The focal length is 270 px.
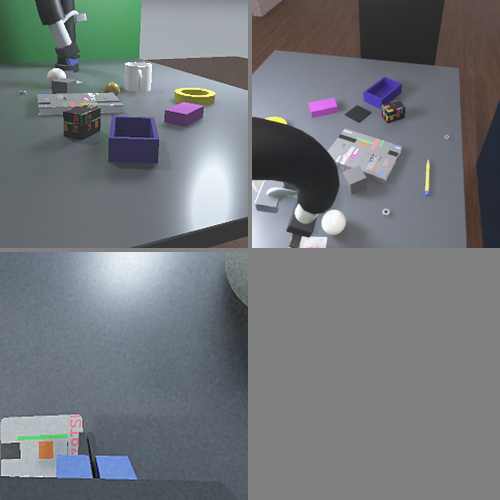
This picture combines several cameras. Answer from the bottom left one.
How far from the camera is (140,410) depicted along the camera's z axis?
0.194 meters

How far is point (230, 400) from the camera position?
213mm

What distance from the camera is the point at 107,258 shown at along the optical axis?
207 millimetres

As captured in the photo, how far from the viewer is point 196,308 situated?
21.9 cm

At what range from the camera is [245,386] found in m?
0.218

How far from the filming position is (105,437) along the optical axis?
0.606 feet

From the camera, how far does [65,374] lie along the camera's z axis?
184 millimetres
